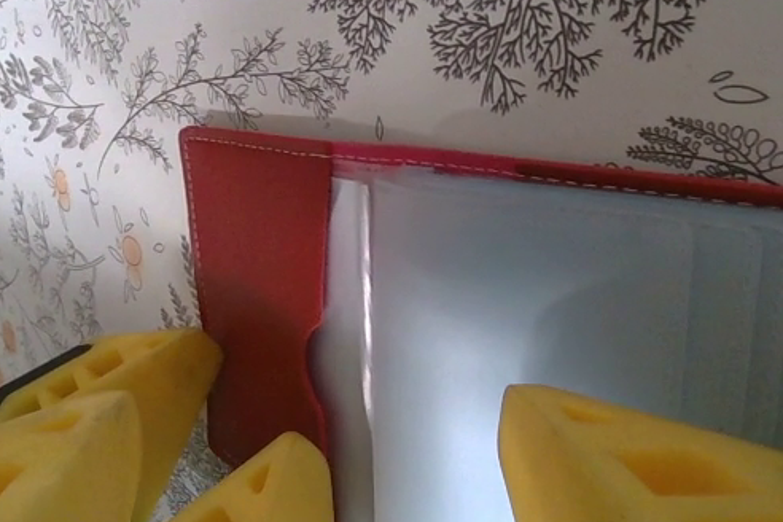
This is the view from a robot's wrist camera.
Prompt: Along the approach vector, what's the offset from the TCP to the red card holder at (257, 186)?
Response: around 7.4 cm

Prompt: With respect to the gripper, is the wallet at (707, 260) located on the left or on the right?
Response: right

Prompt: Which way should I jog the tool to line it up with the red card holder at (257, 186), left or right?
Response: left

